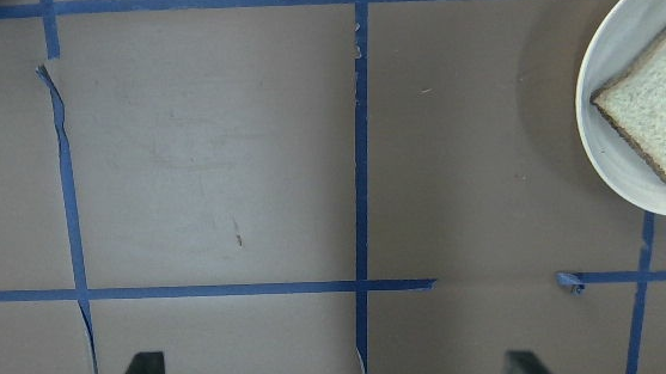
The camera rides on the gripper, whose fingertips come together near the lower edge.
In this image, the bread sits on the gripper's right.
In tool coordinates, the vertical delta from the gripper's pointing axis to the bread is 7.9 centimetres up.
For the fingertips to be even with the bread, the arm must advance 27.1 centimetres.
